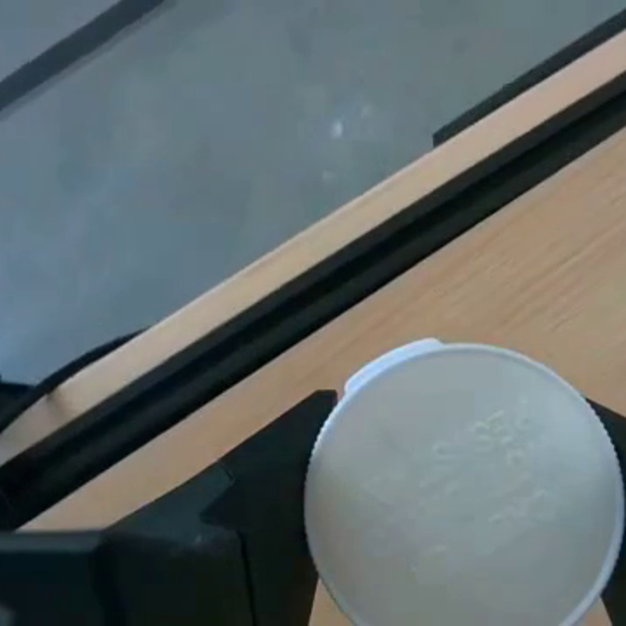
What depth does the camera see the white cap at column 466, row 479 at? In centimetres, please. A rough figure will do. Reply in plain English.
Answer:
8 cm.
